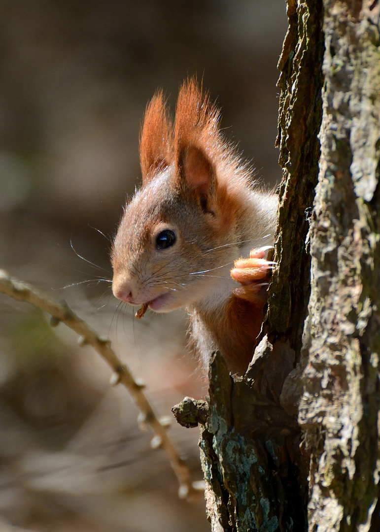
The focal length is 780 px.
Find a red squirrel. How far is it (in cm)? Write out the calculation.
Location: (196, 230)
Edge pixels: (184, 83), (230, 371)
Span in pixels = √((230 − 184)² + (371 − 83)²) = 292 px
Actual span ≈ 12.0 cm
Distance = focal length × actual span / span in pixels = 780 × 12.0 / 292 = 32.1 cm
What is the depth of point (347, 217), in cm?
20.8
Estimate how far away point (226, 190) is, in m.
0.335
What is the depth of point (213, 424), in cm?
23.9
